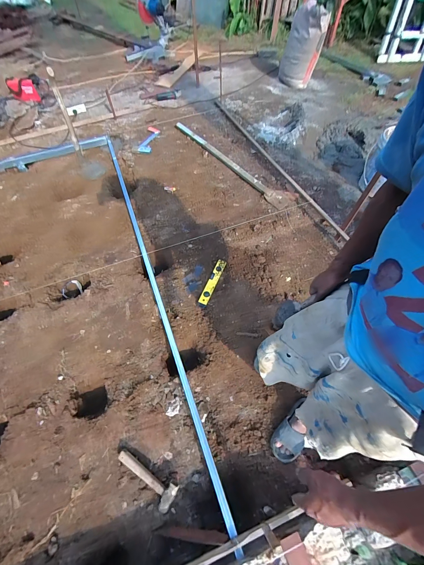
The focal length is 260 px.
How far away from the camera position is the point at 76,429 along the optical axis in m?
1.072

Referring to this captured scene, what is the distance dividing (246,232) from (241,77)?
1.630 metres

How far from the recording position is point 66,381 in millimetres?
1170

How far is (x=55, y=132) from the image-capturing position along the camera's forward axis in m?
1.881

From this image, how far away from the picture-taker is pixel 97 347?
125.6cm

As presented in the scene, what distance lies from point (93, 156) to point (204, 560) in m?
2.293

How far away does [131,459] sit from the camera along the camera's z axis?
100.5cm

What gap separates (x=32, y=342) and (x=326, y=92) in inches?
105.49

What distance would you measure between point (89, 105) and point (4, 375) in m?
2.008

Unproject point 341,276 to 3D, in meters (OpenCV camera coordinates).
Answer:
(0.299, -0.014, 0.590)

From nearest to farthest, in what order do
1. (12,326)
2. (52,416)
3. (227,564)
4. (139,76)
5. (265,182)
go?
(227,564), (52,416), (12,326), (265,182), (139,76)

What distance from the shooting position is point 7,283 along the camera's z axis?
1.382m

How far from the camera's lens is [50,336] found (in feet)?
4.163

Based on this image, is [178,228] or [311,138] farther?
[311,138]

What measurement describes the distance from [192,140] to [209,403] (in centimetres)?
178.7

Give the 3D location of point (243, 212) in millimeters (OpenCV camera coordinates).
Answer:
(204, -449, 1633)

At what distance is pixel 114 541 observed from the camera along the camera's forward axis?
899mm

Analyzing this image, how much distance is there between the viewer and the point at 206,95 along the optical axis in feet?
6.887

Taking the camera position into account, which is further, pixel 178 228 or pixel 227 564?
pixel 178 228

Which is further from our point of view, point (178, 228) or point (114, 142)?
point (114, 142)

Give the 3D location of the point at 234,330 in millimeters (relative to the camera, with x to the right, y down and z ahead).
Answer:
(113, 236, 1268)

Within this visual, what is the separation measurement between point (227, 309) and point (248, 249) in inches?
16.06

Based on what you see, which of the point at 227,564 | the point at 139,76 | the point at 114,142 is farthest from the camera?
the point at 139,76
